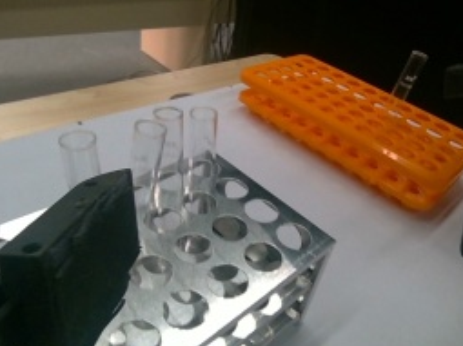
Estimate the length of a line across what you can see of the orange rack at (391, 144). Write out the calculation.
True size ≈ 24.0 cm
Edge pixels: (242, 73), (455, 179)
Apparent size = √((455 - 242)² + (179 - 73)²) = 238 px
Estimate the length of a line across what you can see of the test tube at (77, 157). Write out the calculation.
True size ≈ 1.4 cm
Edge pixels: (62, 161), (97, 154)
Apparent size = √((97 - 62)² + (161 - 154)²) = 36 px
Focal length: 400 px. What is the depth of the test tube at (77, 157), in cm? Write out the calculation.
Depth = focal length · true size / apparent size = 400 · 1.4 / 36 = 15.6 cm
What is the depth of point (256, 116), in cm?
45.5
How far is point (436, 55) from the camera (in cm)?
106.9
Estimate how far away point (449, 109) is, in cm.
108.4
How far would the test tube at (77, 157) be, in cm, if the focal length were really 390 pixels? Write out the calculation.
Depth = focal length · true size / apparent size = 390 · 1.4 / 36 = 15.2 cm
